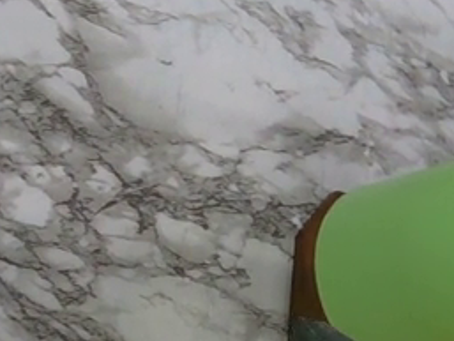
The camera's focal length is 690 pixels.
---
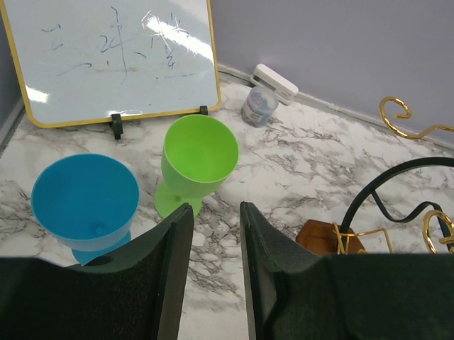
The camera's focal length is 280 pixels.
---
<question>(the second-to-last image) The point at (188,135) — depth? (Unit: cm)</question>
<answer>41.7 centimetres</answer>
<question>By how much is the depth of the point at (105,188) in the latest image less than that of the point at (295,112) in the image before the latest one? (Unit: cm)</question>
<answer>17.7 centimetres</answer>
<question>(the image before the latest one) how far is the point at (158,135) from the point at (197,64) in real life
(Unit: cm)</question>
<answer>5.9 centimetres</answer>
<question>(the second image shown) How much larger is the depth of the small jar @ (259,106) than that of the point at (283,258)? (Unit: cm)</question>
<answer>43.2 centimetres</answer>
